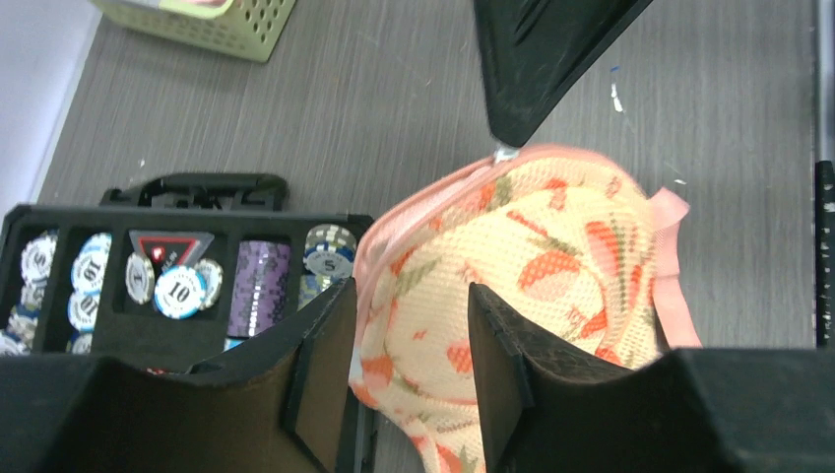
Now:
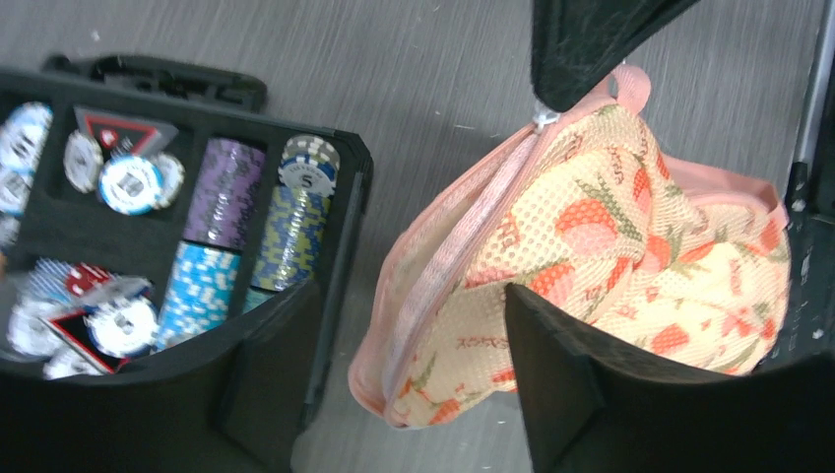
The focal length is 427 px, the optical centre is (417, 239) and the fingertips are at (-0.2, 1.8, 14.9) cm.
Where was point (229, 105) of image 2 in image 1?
[254, 208]
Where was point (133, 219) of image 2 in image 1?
[183, 322]
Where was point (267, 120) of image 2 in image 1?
[288, 216]
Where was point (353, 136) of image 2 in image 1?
[364, 217]
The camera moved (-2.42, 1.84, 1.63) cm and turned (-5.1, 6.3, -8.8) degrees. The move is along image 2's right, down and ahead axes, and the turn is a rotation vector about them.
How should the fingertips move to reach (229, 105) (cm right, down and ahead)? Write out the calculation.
Same point in image 1: (254, 208)
Lens distortion: small
With the camera's turn undone = (254, 208) rotated by (5.1, -6.3, 8.8) degrees = (205, 137)
Disparity in y = 137 - 105 = 32 px
Pixels from centre = 137 - 239 = -102 px
Depth = (focal length * move down - pixels from centre * move ahead) / disparity = (427 * 1.84 - (-102) * 1.63) / 32 = (785.68 - (-166.26)) / 32 = 951.94 / 32 = 29.7 cm
Right of the camera = (x - centre x) * depth / focal length = (229 - 417) * 29.7 / 427 = -13.1 cm
Down from the camera = (y - centre y) * depth / focal length = (105 - 239) * 29.7 / 427 = -9.3 cm
From the fingertips = (right, down, depth) - fingertips = (-13.1, -9.3, 29.7) - (-0.2, 1.8, 14.9) = (-12.9, -11.1, 14.8) cm
Between the fingers? no
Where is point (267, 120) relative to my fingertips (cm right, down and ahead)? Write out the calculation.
Same point in image 1: (288, 216)
Lens distortion: small
With the camera's turn undone = (288, 216) rotated by (5.1, -6.3, 8.8) degrees = (242, 152)
Disparity in y = 152 - 120 = 32 px
Pixels from centre = 152 - 239 = -87 px
Depth = (focal length * move down - pixels from centre * move ahead) / disparity = (427 * 1.84 - (-87) * 1.63) / 32 = (785.68 - (-141.81)) / 32 = 927.49 / 32 = 29.0 cm
Right of the camera = (x - centre x) * depth / focal length = (267 - 417) * 29.0 / 427 = -10.2 cm
Down from the camera = (y - centre y) * depth / focal length = (120 - 239) * 29.0 / 427 = -8.1 cm
From the fingertips = (right, down, depth) - fingertips = (-10.2, -8.1, 29.0) - (-0.2, 1.8, 14.9) = (-10.0, -9.9, 14.1) cm
Between the fingers? no
